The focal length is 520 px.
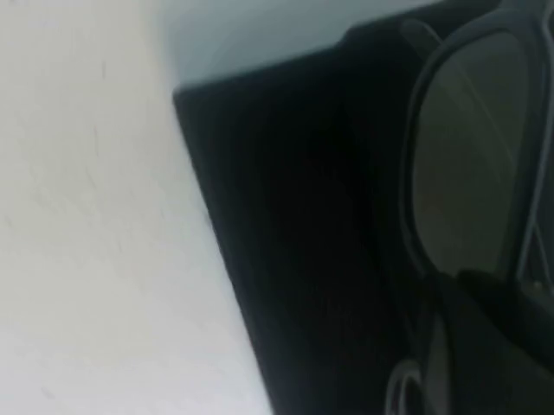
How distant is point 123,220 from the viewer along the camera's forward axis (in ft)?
0.791

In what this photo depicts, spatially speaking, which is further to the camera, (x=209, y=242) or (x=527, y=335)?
(x=209, y=242)

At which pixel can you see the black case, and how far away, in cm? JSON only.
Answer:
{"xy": [286, 225], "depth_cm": 23.6}

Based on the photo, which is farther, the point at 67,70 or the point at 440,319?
the point at 67,70

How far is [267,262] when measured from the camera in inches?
9.40

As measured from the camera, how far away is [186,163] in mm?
236

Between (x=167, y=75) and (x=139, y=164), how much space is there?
0.136 feet

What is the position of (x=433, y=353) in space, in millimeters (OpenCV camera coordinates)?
(32, 27, 103)

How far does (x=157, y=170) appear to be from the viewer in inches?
9.33

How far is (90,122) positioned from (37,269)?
74 mm

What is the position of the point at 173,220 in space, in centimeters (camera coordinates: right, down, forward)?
(-4.4, 0.3, 24.1)

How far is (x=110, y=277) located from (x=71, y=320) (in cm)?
2.8

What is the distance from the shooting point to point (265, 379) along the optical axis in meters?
0.251

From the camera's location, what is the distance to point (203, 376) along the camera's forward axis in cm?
25.2

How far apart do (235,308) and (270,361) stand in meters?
0.030

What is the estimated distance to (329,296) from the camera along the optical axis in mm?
240

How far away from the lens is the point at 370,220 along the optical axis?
0.767 feet
